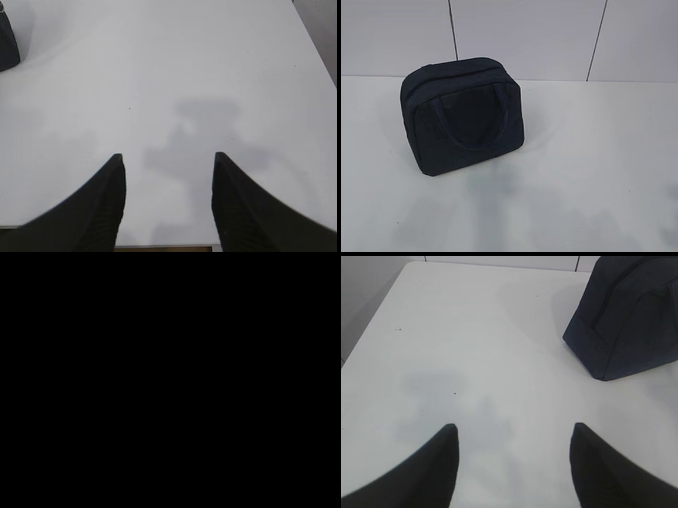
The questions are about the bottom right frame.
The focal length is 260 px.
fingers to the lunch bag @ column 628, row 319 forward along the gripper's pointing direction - 270 mm
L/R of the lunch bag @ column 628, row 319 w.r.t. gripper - right
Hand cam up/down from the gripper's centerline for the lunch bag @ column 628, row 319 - up
